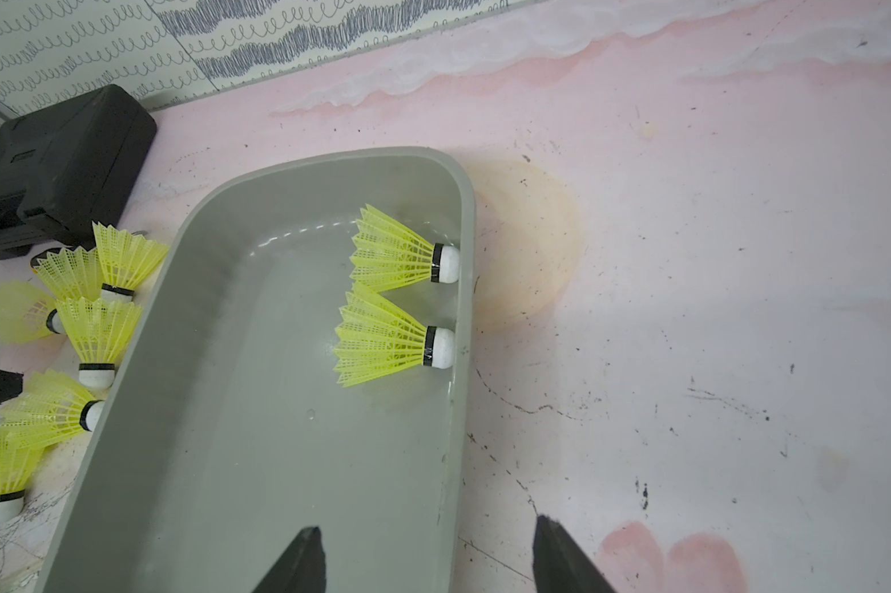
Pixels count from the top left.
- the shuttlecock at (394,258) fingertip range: 0.198 m
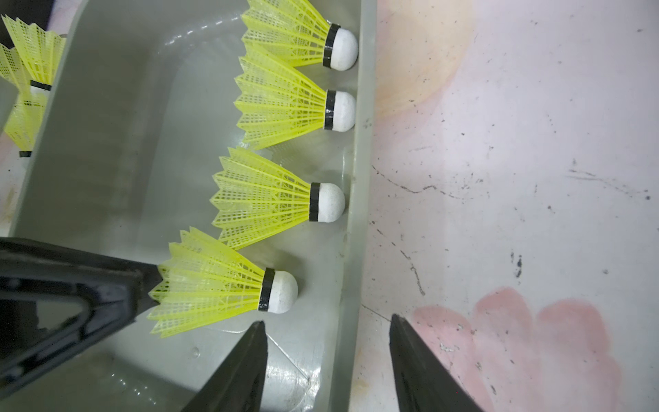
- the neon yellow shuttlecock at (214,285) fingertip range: 0.069 m
